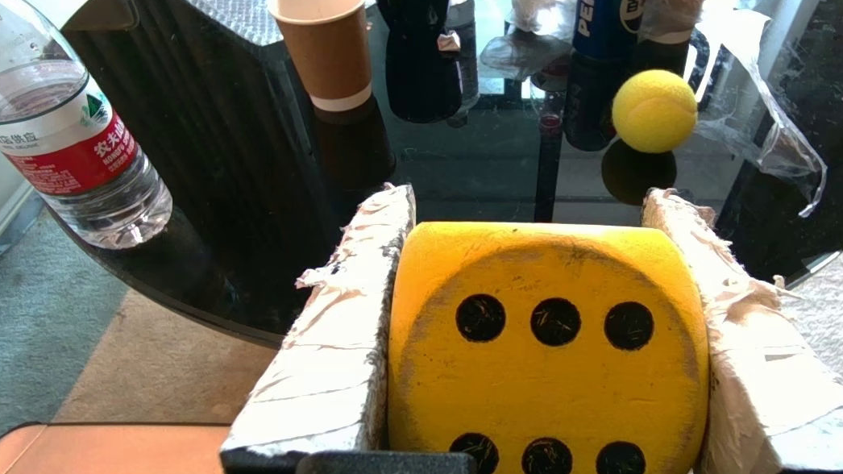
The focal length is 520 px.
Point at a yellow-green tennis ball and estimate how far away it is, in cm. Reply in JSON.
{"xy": [654, 101], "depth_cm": 39.5}
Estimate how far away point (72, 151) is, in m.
0.31
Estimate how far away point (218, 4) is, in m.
0.61
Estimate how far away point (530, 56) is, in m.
0.54
